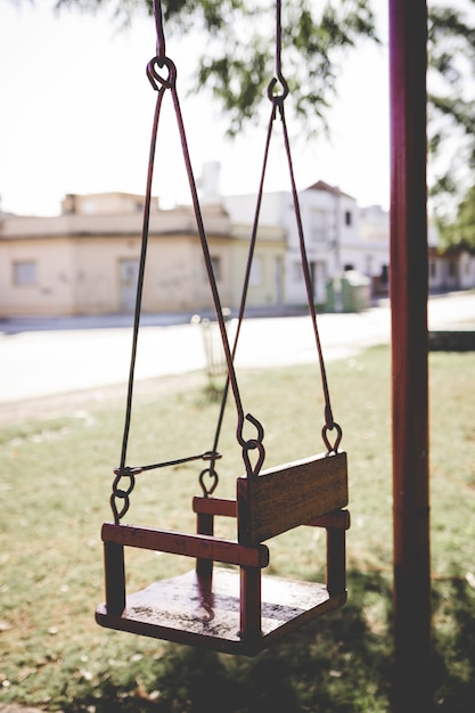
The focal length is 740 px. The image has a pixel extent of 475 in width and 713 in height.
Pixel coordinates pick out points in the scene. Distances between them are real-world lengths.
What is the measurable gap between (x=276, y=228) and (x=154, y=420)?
24.6m

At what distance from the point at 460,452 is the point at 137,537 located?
15.6ft

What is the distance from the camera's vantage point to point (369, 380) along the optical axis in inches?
391

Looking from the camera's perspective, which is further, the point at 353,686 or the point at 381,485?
the point at 381,485

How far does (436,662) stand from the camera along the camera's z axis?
9.32 ft

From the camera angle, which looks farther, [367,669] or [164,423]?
[164,423]

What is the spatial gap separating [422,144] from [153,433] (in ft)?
17.2

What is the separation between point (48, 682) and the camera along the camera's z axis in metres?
2.82

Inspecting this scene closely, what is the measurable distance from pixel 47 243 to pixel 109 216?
2.44 metres

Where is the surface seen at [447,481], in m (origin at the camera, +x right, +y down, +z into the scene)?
(1.48, 0.88, 5.23)

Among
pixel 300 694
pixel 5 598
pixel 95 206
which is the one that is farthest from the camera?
pixel 95 206

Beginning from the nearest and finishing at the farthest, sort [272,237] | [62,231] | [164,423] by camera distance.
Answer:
[164,423]
[62,231]
[272,237]

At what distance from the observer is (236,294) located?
2909 cm

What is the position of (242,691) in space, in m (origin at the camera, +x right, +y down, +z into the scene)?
(0.02, 1.22, 2.71)

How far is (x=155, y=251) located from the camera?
86.9ft

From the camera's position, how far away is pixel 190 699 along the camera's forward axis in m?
2.65

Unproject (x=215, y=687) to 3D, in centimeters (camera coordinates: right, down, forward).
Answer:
(-8, 122, 273)

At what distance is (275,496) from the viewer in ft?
5.33

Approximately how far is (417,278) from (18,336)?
17723 millimetres

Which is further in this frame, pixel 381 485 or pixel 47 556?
pixel 381 485

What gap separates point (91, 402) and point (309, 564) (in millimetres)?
5395

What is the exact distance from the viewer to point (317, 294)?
3512cm

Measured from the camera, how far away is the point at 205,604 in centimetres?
193
